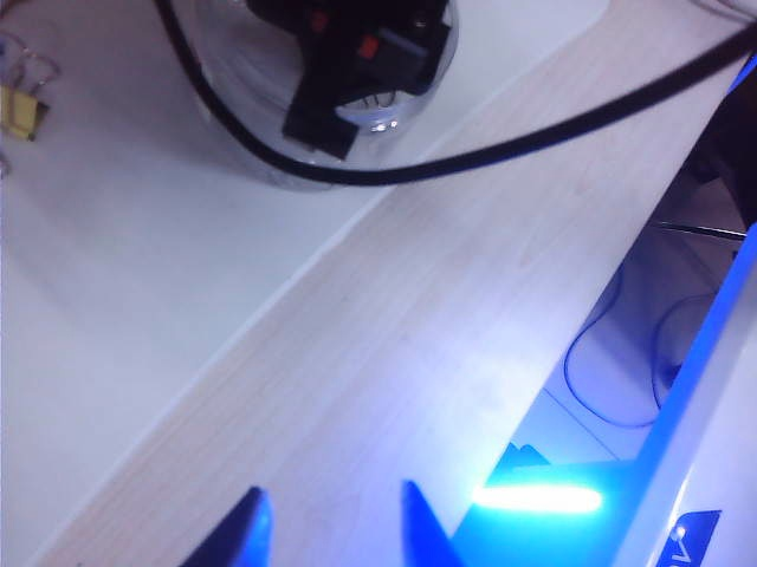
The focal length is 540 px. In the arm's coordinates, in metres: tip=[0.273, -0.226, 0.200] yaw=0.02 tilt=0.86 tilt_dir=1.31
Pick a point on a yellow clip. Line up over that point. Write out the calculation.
Yellow clip: at (21, 112)
Where the gripper would land: (251, 470)
Offset right in the picture ≈ -0.103 m
Offset up in the picture ≈ 0.128 m
Picture right, in the arm's axes = (cos(yaw), sin(yaw)) = (cos(0.02), sin(0.02)) = (1.000, 0.020)
Picture up, in the arm's axes = (-sin(yaw), cos(yaw)) = (-0.020, 1.000)
Move = offset right × picture right + offset up × picture up = -0.103 × (1.000, 0.020) + 0.128 × (-0.020, 1.000) = (-0.106, 0.126) m
New position = tip + move = (0.273, -0.226) + (-0.106, 0.126) = (0.167, -0.100) m
Distance to move = √((-0.106)² + 0.126²) = 0.165 m
Already lined up (within 0.02 m)? 0.165 ≥ 0.02, so no
